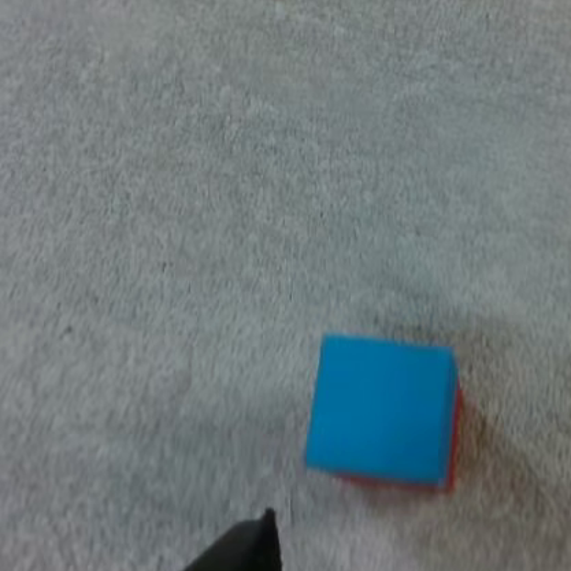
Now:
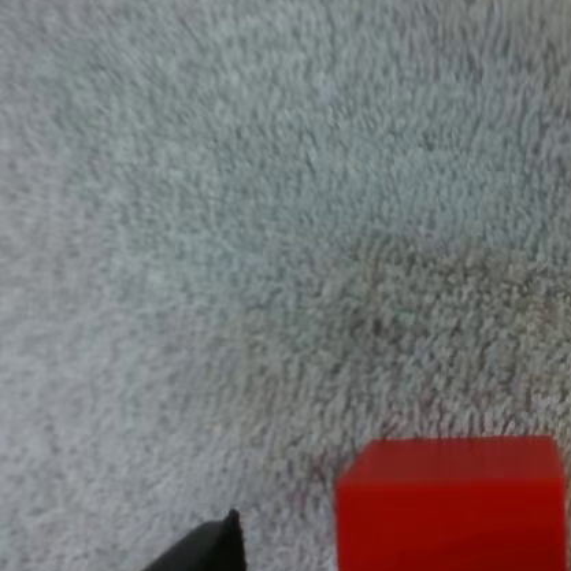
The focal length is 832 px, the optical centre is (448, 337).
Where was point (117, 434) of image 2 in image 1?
[225, 360]
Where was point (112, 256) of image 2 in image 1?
[243, 268]
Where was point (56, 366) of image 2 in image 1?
[201, 320]
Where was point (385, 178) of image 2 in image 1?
[392, 248]
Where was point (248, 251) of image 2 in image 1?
[315, 275]
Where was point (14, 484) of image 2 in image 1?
[162, 380]
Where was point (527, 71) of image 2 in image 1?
[472, 207]
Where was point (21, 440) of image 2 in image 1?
[171, 357]
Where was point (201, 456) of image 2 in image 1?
[269, 378]
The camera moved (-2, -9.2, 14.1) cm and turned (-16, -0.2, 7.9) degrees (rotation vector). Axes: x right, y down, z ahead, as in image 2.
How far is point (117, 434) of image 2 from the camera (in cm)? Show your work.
In image 1: (225, 360)
Lens distortion: small
Without the rotation = (225, 360) rotated by (16, 0.2, -7.9) degrees = (211, 156)
Disparity in y = 156 − 434 = -278 px
Pixels from centre = 156 − 337 = -181 px
Depth = (focal length × move down − pixels from centre × move ahead) ÷ disparity = (832 × (-9.2) − (-181) × 14.1) ÷ (-278) = (-7654.4 − (-2552.1)) ÷ (-278) = -5102.3 ÷ (-278) = 18.4 cm
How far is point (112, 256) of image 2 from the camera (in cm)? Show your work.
In image 1: (243, 268)
Lens distortion: small
Without the rotation = (243, 268) rotated by (16, 0.2, -7.9) degrees = (209, 54)
Disparity in y = 54 − 256 = -202 px
Pixels from centre = 54 − 337 = -283 px
Depth = (focal length × move down − pixels from centre × move ahead) ÷ disparity = (832 × (-9.2) − (-283) × 14.1) ÷ (-202) = (-7654.4 − (-3990.3)) ÷ (-202) = -3664.1 ÷ (-202) = 18.1 cm
